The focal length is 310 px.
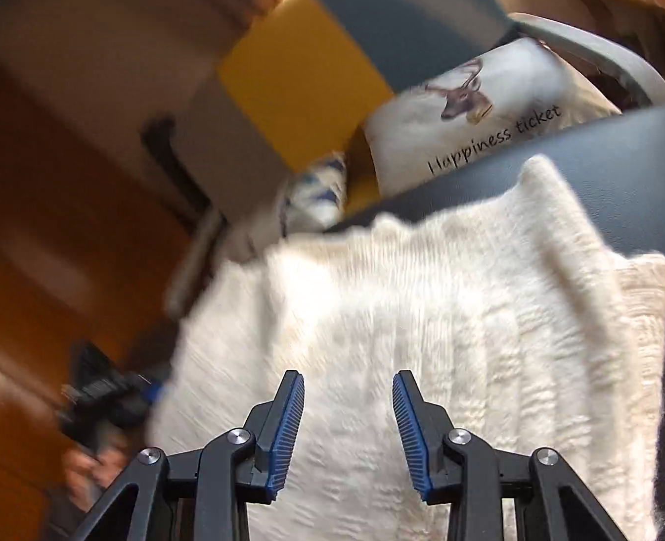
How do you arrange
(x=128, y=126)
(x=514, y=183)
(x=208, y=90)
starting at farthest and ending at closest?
1. (x=128, y=126)
2. (x=208, y=90)
3. (x=514, y=183)

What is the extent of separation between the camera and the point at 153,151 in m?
0.902

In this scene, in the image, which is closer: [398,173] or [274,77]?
[398,173]

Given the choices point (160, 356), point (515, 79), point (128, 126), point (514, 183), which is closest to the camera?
point (514, 183)

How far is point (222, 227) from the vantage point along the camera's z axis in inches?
38.80

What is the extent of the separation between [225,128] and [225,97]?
0.096 metres

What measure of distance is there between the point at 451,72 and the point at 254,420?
631 mm

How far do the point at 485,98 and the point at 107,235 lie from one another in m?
1.266

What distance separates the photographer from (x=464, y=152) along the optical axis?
0.439 meters

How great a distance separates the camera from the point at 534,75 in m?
0.344

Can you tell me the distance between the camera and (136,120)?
0.896 m

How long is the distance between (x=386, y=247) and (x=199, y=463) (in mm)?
185

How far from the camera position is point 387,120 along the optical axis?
21.50 inches

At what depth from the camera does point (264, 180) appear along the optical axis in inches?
33.67

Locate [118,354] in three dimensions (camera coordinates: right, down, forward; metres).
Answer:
(-0.785, 0.279, 0.895)

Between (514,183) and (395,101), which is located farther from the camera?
(395,101)

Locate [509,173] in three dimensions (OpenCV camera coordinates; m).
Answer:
(0.132, -0.077, 0.198)

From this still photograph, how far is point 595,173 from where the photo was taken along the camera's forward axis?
14.4 centimetres

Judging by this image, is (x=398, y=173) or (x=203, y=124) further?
(x=203, y=124)

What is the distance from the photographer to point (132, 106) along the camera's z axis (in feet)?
2.791

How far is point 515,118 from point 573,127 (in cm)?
24.9

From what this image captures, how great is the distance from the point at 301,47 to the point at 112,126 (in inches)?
34.16

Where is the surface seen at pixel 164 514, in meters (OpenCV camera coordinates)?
(-0.038, 0.052, 0.044)
